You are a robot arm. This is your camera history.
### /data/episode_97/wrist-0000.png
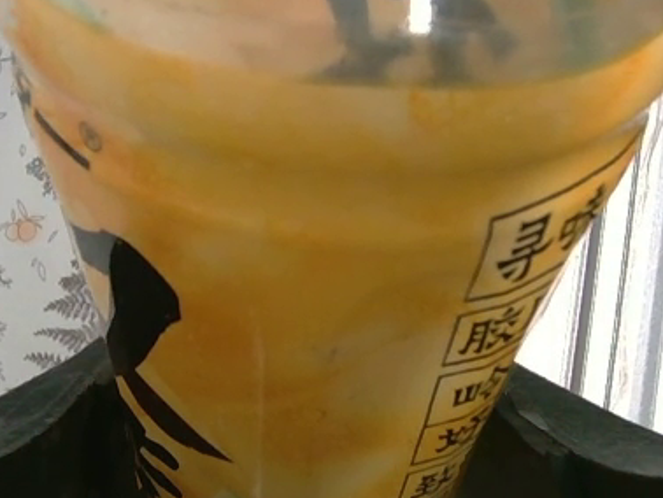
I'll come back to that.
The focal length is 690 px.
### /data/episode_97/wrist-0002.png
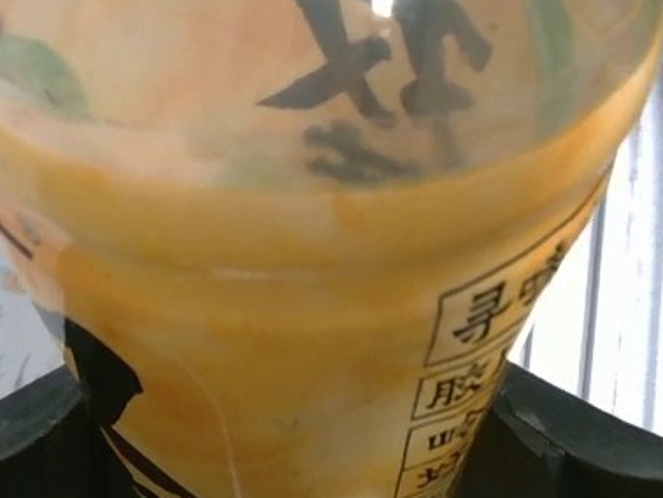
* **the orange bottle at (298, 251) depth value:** 6.1 centimeters
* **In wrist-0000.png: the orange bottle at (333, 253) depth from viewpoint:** 5.8 centimeters
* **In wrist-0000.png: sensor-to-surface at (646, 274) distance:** 30.9 centimeters
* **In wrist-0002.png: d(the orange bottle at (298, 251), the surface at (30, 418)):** 4.6 centimeters
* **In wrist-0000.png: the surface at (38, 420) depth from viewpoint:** 7.9 centimeters
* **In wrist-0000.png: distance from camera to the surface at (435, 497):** 9.6 centimeters
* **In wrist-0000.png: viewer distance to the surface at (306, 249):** 5.7 centimeters
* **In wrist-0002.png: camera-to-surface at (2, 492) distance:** 6.6 centimeters
